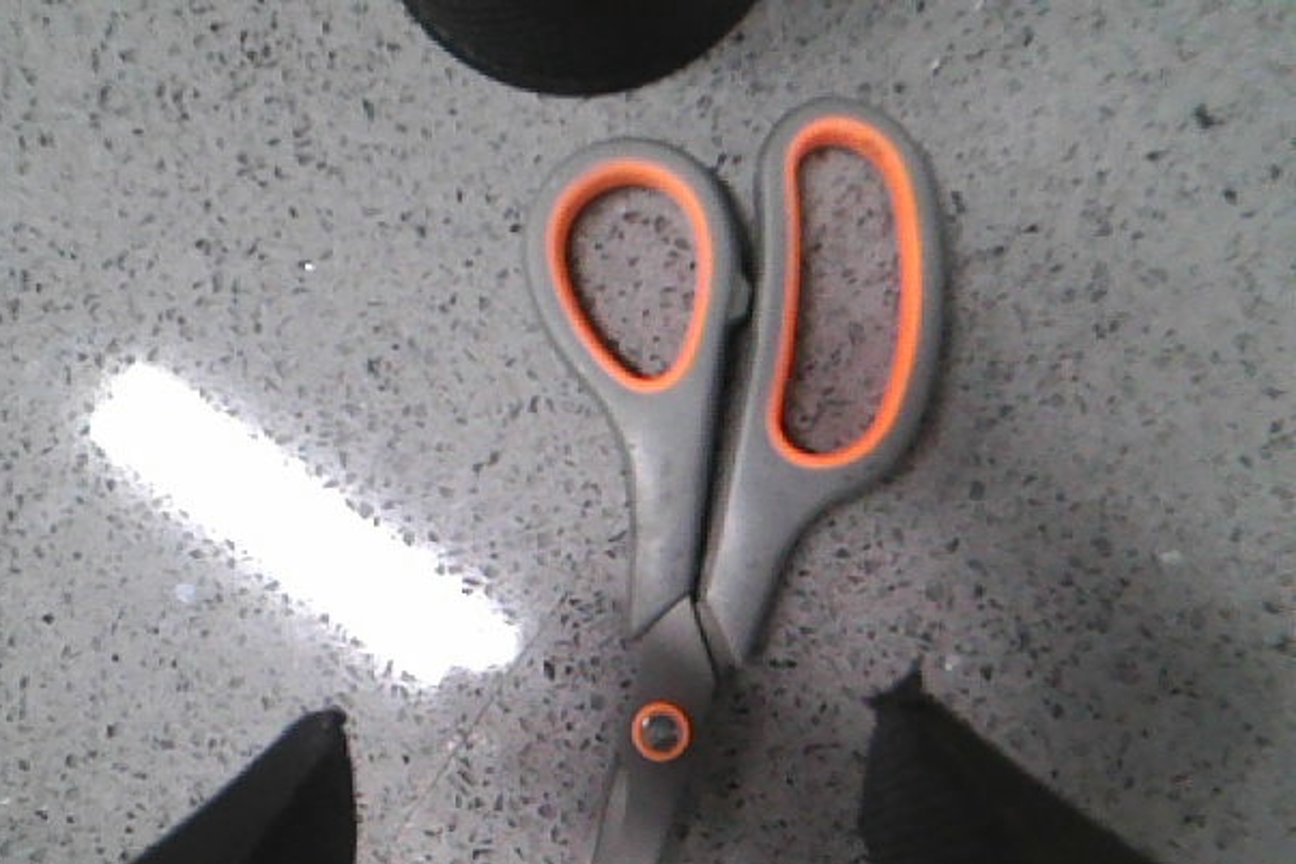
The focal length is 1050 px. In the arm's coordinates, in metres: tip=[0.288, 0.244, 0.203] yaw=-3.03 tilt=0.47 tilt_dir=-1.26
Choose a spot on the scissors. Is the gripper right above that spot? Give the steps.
Scissors: pixel (716, 525)
Going straight down, the gripper lands at: (662, 705)
Offset right in the image ~ 0.012 m
Offset up in the image ~ 0.033 m
Image right, in the arm's axes = (cos(yaw), sin(yaw)) = (cos(-3.03), sin(-3.03)) = (-0.994, -0.111)
Image up, in the arm's axes = (-sin(yaw), cos(yaw)) = (0.111, -0.994)
Move = offset right * image right + offset up * image up = 0.012 * (-0.994, -0.111) + 0.033 * (0.111, -0.994) = (-0.008, -0.034) m
Target = tip + move = (0.288, 0.244) + (-0.008, -0.034) = (0.280, 0.210) m
Distance to move = sqrt((-0.008)**2 + (-0.034)**2) = 0.035 m
Lined up (within 0.02 m)? 0.035 >= 0.02, so no
